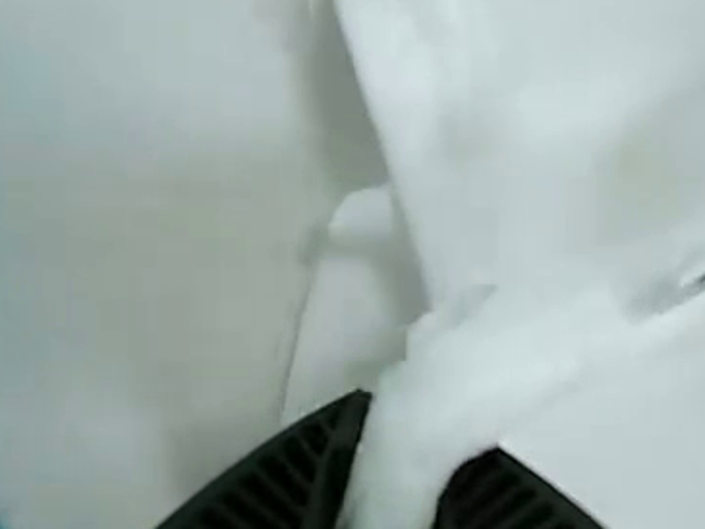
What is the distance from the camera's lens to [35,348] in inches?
6.95

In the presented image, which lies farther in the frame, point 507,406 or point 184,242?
point 184,242

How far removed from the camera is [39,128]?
162 mm

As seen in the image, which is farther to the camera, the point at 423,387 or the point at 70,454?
the point at 70,454

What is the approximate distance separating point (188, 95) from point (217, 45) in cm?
1.0

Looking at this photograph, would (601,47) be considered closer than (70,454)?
Yes

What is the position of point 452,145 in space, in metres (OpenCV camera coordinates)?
(0.018, -0.021, 0.155)

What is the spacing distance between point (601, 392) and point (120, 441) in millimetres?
97

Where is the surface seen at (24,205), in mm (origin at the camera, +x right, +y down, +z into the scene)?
(-60, -11, 167)

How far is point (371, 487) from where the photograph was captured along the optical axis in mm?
117

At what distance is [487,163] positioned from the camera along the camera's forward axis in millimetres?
156

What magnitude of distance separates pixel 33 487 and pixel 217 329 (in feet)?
0.18

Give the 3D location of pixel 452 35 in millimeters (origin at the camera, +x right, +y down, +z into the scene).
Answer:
(17, -39, 150)

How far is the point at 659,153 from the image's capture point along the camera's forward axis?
0.15m

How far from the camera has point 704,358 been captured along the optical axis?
15.8 cm

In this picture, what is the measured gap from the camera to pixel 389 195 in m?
0.16

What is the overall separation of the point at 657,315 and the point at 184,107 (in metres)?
0.09

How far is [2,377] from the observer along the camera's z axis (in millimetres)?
179

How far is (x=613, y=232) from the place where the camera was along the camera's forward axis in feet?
0.51

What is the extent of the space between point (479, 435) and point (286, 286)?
5.9cm

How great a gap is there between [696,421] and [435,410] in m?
0.07
